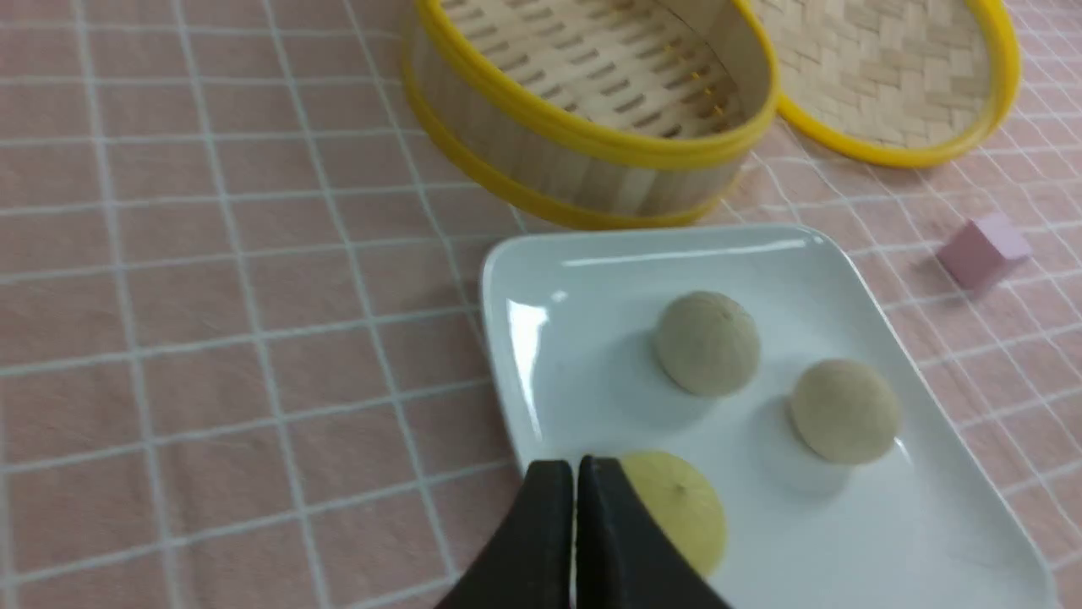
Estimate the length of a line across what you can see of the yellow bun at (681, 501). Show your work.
Actual span: about 5.0 cm
Opposite edges: (644, 451), (723, 556)
Span in the image = sqrt((723 - 644)^2 + (556 - 451)^2) = 131 px
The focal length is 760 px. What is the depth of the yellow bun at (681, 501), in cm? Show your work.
Distance from the camera = focal length * actual span / span in the image = 760 * 5.0 / 131 = 29.0 cm
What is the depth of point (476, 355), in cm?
36.4
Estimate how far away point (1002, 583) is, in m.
0.37
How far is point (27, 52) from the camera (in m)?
0.38
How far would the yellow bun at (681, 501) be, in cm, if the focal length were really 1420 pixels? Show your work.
Distance from the camera = focal length * actual span / span in the image = 1420 * 5.0 / 131 = 54.2 cm
